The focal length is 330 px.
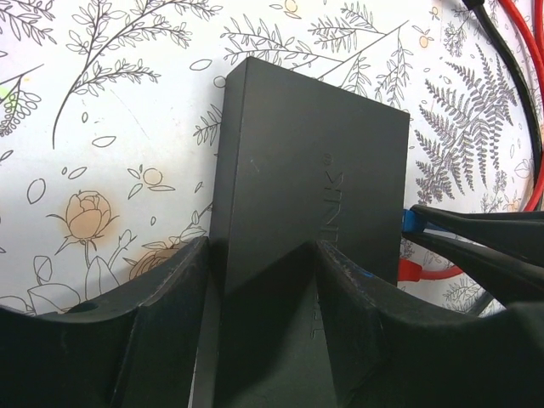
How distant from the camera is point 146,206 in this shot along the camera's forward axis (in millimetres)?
144

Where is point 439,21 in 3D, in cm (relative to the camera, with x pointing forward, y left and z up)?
(23.6, -12.5, 13.3)

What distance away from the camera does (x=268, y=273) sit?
13.9 cm

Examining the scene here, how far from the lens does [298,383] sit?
147 mm

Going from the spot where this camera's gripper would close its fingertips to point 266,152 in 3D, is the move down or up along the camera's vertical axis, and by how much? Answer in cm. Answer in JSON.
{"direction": "up", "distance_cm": 4.0}

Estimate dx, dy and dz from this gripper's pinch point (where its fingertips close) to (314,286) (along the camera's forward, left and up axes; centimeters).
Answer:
(0.1, -2.3, -1.8)

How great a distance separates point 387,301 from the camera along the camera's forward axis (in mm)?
80

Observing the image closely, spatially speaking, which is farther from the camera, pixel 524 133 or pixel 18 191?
pixel 524 133

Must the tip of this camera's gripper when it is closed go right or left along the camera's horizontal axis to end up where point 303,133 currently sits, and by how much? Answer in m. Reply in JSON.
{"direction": "right", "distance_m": 0.018}

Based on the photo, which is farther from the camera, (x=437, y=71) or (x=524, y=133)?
(x=524, y=133)

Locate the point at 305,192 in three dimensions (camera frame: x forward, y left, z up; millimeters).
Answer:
(147, -18, 6)

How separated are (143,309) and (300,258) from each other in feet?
0.28

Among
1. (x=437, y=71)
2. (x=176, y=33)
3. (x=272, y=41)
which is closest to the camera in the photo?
(x=176, y=33)

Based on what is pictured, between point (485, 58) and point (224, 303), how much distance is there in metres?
0.28

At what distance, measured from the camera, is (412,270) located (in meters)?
0.21

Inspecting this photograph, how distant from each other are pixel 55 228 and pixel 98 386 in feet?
0.30

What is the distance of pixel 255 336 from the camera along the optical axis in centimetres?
13.6

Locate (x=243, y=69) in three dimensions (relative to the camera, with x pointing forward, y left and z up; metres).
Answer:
(0.136, 0.009, 0.056)

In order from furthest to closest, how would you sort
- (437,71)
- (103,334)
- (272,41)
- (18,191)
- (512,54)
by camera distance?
1. (512,54)
2. (437,71)
3. (272,41)
4. (18,191)
5. (103,334)

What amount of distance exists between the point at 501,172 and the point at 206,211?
0.837ft

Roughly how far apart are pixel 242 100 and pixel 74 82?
67 mm

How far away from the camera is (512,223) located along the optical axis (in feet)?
0.49

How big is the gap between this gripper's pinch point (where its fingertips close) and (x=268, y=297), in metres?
0.02

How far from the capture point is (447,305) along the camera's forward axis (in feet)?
0.79

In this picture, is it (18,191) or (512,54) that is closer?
(18,191)

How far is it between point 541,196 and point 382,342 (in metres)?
0.33

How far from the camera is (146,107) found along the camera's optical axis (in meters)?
0.14
